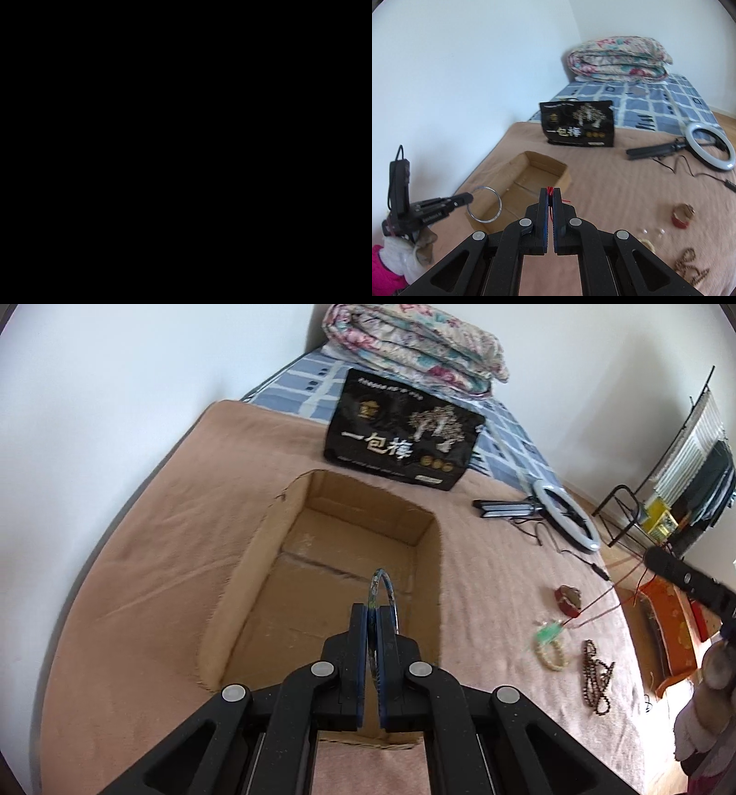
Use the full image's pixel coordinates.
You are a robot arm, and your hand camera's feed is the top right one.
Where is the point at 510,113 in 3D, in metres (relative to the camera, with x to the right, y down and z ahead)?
(-0.203, -0.165, 0.686)

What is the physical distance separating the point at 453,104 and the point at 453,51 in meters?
0.207

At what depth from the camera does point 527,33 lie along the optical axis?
65.4 centimetres

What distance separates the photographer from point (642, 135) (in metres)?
0.452

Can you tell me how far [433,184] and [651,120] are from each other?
87.1 cm

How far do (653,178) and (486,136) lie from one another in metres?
0.613

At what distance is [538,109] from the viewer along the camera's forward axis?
85.3cm

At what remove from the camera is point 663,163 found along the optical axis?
1.144ft

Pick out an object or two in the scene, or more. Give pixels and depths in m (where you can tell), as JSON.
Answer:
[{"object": "cardboard box", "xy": [515, 177], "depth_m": 0.444}, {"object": "bangle", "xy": [485, 204]}, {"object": "red cord", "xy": [551, 190]}]

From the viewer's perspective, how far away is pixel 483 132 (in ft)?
1.880

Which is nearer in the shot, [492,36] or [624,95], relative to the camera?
[492,36]

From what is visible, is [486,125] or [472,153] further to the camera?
[486,125]

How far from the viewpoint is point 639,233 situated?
0.240 m

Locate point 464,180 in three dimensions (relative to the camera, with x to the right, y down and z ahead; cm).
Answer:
(-35.4, 12.5, 51.8)

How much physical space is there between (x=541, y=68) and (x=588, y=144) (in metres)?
0.601

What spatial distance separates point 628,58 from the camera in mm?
771

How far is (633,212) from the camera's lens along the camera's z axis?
28.1 centimetres

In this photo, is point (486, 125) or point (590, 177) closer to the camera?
point (590, 177)
